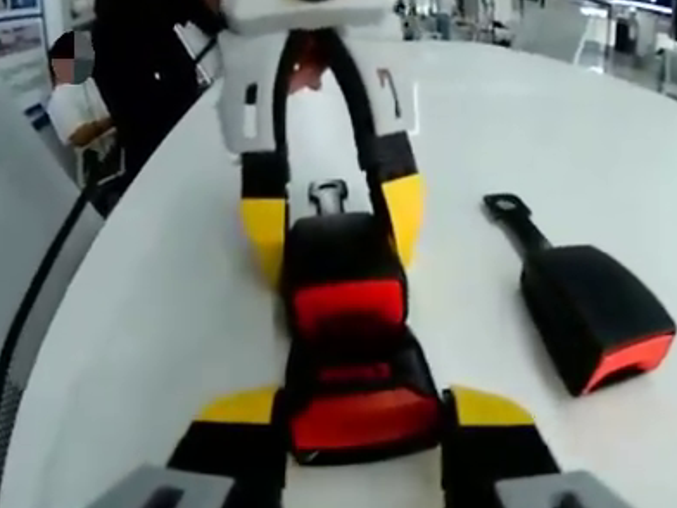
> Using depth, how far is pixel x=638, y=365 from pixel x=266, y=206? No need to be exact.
roughly 177 mm
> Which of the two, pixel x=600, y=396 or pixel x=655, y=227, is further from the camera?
pixel x=655, y=227
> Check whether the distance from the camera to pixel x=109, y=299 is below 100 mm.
no
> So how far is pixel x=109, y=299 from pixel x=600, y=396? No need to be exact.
roughly 250 mm
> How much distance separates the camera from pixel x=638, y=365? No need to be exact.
roughly 105 mm
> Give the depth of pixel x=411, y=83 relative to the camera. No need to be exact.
roughly 164 mm
